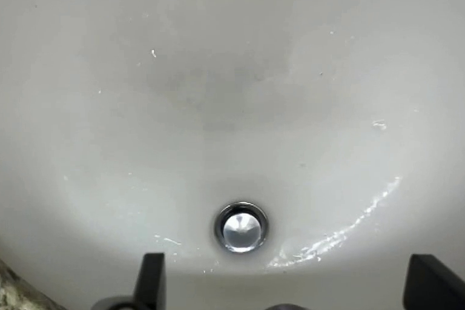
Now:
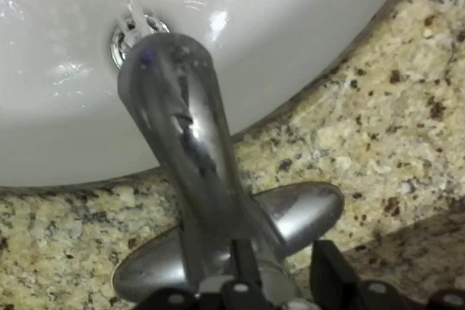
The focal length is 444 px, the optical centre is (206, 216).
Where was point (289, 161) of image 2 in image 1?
out of view
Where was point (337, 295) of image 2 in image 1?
on the gripper
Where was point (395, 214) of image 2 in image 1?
out of view
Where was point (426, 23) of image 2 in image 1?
out of view
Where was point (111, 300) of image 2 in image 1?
out of view
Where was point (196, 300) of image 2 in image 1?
on the gripper
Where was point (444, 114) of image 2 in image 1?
out of view
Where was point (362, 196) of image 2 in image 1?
out of view
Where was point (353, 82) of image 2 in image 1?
out of view
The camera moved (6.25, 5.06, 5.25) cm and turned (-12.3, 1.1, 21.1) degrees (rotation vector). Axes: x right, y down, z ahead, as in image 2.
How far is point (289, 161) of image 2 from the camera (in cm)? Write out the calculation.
Match in image 1: out of view, so can't triangulate
Depth by eye: about 27.4 cm
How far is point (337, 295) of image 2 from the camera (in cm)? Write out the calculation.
Match in image 1: it moves with the camera, so can't triangulate
Depth by eye: about 14.6 cm
